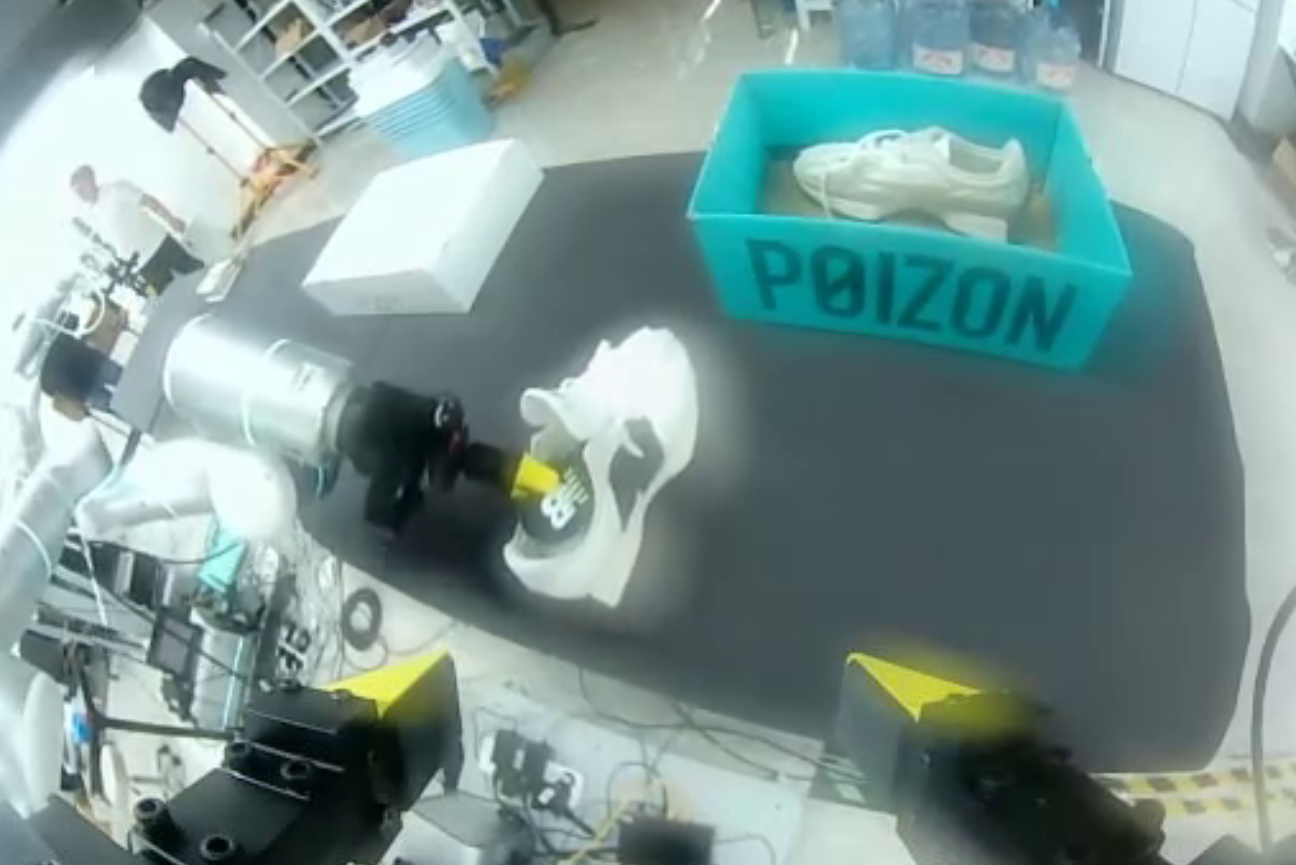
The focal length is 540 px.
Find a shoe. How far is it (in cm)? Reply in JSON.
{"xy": [641, 384], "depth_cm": 50.5}
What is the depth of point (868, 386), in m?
0.50
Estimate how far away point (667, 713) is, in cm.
110.3
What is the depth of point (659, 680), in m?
0.47
